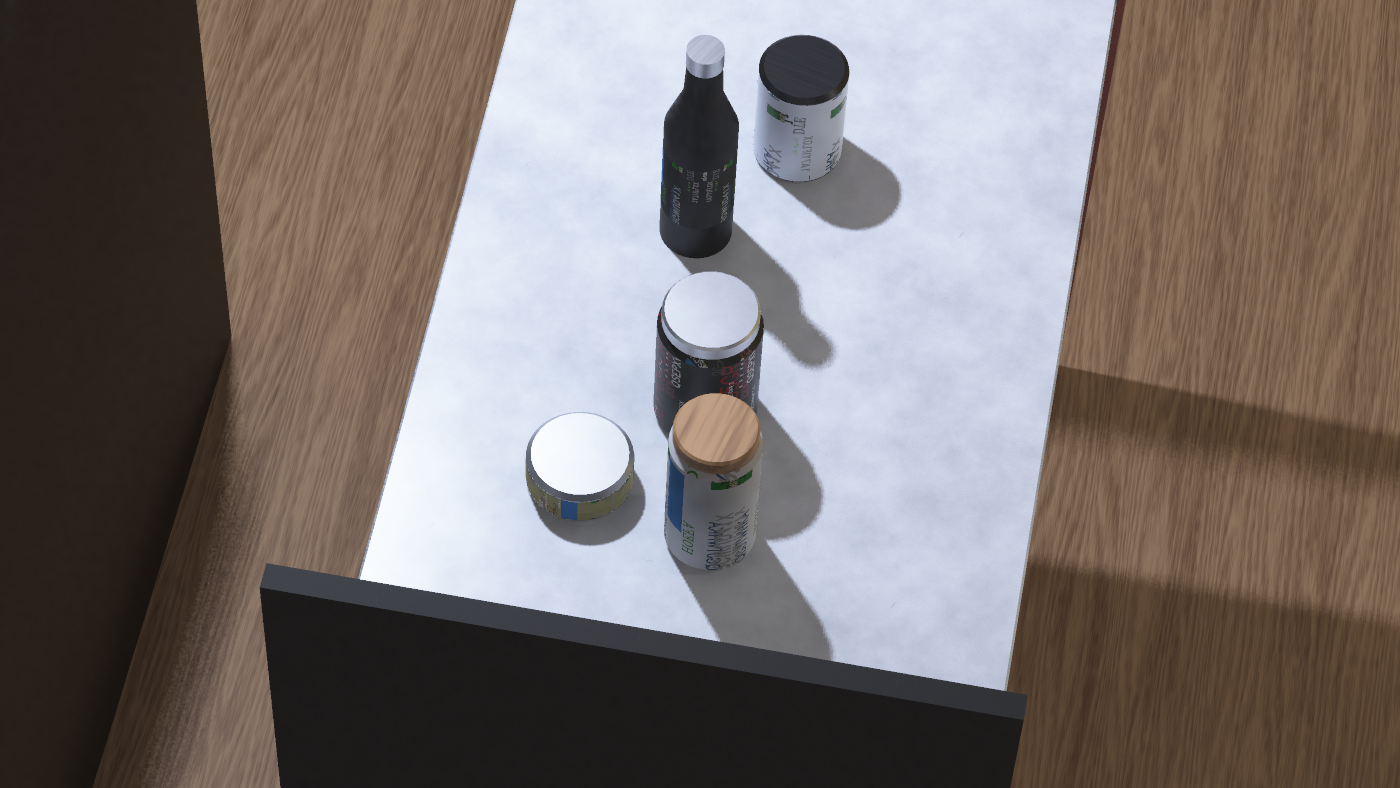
- the surface at column 668, row 513 distance to camera: 3.1 meters
- the can at column 579, row 466 depth estimate: 3.1 meters
- Euclidean distance the can at column 579, row 466 to the bottle at column 699, row 157: 0.3 meters
- closer to camera (the surface at column 1297, row 22 vs the surface at column 620, row 495): the surface at column 620, row 495
- the bottle at column 699, row 157 depth from viewpoint: 3.2 meters
- lens-to-jar at column 707, row 343 distance: 3.1 meters
